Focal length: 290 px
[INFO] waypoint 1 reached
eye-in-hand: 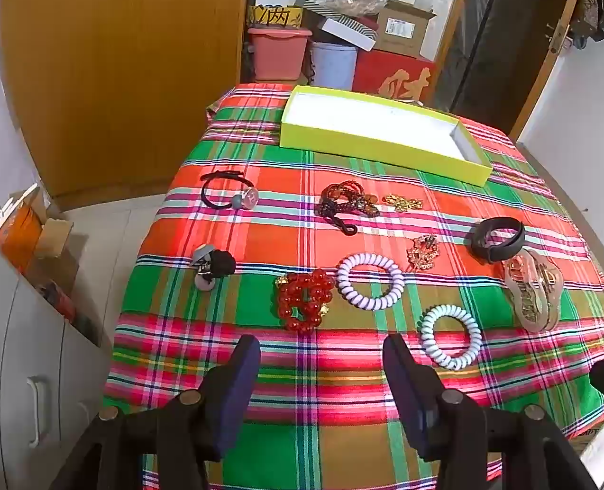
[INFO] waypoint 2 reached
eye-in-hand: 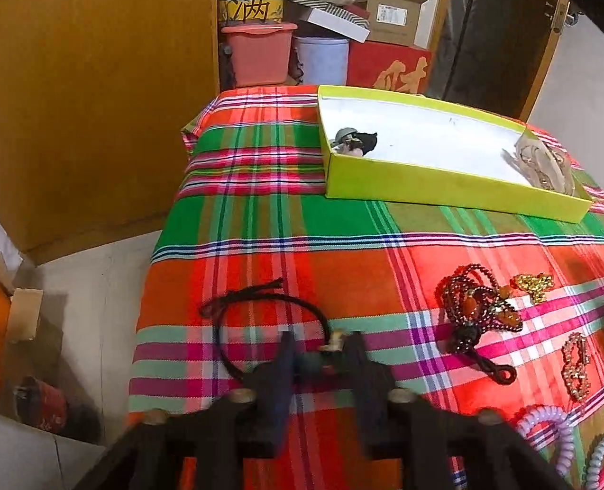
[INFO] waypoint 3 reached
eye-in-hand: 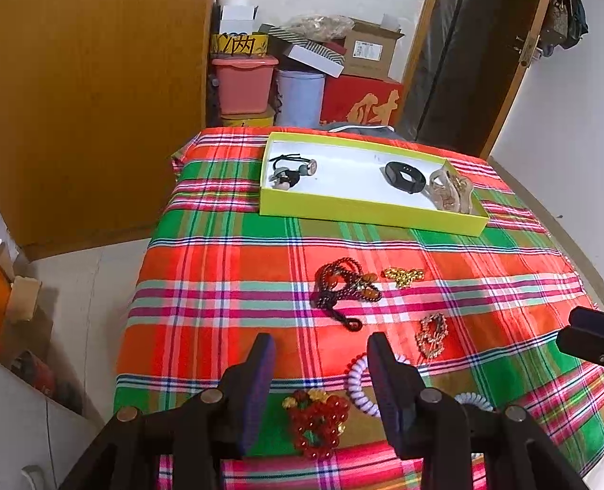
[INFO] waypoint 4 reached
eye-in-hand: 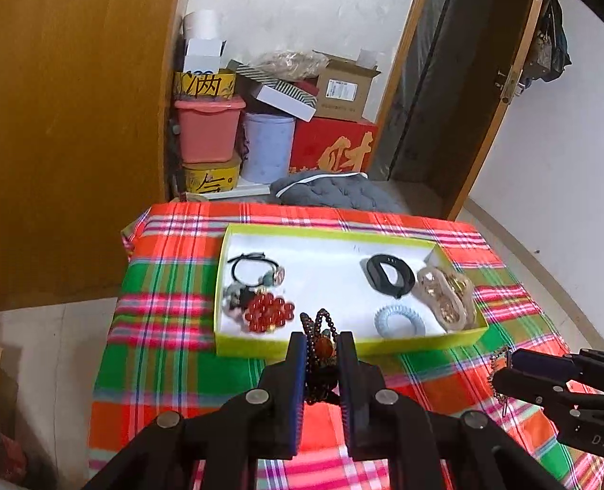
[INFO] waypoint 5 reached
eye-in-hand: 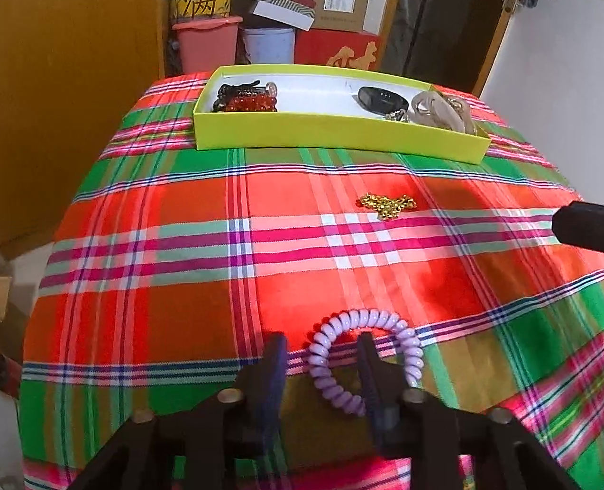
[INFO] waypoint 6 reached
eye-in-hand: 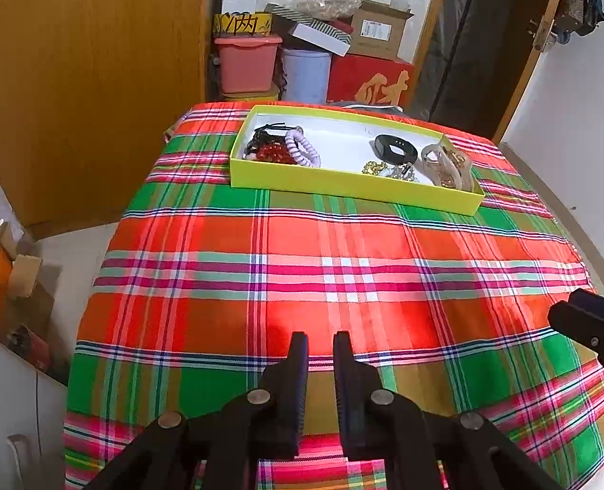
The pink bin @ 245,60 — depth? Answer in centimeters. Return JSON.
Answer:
{"estimate_cm": 81.2}
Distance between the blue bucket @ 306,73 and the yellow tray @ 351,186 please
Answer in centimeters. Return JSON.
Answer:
{"estimate_cm": 87.1}
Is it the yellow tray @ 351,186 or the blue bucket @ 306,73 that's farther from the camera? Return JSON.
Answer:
{"estimate": "blue bucket"}
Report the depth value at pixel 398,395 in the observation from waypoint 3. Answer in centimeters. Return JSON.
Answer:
{"estimate_cm": 7.3}
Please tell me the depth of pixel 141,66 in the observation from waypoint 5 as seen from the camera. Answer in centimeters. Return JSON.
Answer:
{"estimate_cm": 52.1}
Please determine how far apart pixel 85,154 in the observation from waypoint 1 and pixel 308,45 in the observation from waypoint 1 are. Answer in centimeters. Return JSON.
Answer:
{"estimate_cm": 89.8}
